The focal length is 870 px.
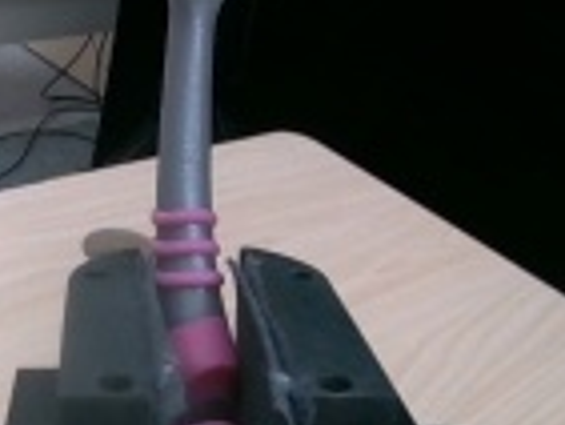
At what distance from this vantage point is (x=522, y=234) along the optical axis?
4.645 feet

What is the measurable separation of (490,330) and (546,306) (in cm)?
6.4

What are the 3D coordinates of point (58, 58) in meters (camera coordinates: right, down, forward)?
(-0.537, -0.370, 2.043)

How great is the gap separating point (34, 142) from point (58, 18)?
0.311m

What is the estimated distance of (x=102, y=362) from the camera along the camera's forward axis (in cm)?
8.0

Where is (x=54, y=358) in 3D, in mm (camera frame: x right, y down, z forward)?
(-111, 71, 407)

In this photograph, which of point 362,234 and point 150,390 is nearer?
point 150,390

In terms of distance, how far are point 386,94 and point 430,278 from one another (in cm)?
99.3

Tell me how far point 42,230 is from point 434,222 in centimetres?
29.1

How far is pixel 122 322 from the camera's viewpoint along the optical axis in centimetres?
8.7

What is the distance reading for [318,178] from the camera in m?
0.661

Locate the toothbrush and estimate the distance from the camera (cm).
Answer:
(190,166), 10.3 cm

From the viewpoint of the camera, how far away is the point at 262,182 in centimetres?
63.2

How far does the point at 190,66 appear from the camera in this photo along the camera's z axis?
10.6 cm

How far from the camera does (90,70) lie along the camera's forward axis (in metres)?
2.111

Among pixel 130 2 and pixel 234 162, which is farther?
pixel 130 2

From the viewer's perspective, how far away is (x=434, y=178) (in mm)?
1506
